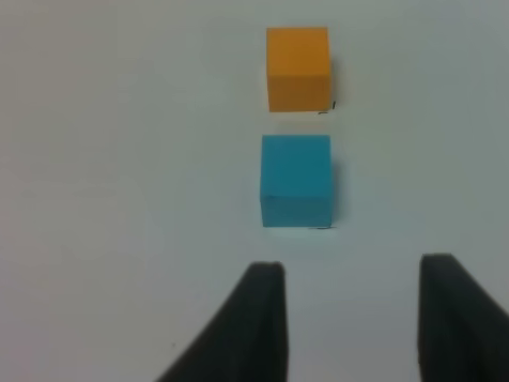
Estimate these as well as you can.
Q: to line up with the blue matte cube at 295,162, should the gripper go left or right?
A. left
B. right
A: A
Q: Quick check: is the hand left or right of the orange cube at 297,50 in the frame?
A. right
B. left
A: A
Q: Assess: does a 610 mm forward motion of the gripper take the fingertips past the orange cube at 297,50?
A. No
B. Yes
A: B
